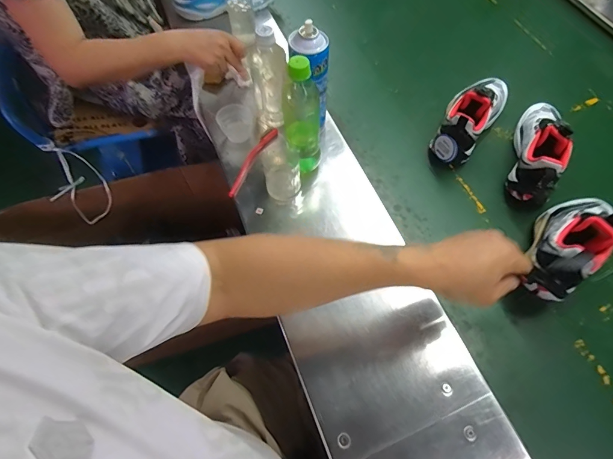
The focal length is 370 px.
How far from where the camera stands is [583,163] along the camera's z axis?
70.8cm

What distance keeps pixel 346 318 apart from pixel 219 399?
0.742ft

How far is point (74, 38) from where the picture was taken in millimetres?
705

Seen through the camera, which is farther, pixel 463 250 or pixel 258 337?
pixel 258 337

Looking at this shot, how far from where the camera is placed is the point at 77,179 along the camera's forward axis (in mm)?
970

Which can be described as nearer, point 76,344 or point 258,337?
point 76,344

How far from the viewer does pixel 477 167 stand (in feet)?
2.32

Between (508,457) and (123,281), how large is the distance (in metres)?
0.49

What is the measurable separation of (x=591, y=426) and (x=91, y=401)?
2.003 ft

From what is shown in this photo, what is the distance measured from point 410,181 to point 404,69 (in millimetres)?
315

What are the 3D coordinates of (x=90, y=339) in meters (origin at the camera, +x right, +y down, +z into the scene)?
(-0.151, 0.077, 0.269)

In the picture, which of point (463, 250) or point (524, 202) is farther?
point (524, 202)

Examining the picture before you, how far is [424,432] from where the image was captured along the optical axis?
0.47 meters

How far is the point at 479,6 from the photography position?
3.026 feet

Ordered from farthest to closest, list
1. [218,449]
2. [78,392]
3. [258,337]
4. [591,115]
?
[258,337] > [591,115] > [218,449] > [78,392]

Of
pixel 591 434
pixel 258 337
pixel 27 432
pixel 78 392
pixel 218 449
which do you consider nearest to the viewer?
pixel 27 432

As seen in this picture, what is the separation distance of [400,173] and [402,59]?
32.9 centimetres

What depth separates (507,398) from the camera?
1.647ft

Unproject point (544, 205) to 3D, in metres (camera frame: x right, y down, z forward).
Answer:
(0.436, -0.044, 0.638)

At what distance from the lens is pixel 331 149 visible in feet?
2.31

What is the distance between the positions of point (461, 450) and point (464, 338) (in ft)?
0.51

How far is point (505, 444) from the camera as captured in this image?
453mm

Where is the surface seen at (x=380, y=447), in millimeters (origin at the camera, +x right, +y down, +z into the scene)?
(95, 277, 460)
